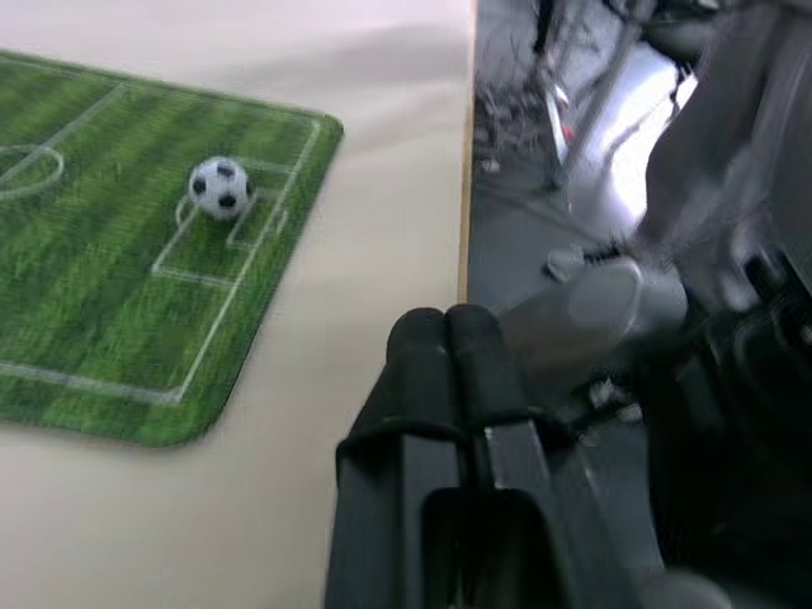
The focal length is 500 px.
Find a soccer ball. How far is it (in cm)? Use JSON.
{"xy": [221, 190], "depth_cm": 19.2}
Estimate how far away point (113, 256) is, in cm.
17.6
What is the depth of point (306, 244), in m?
0.195
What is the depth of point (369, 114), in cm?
27.5
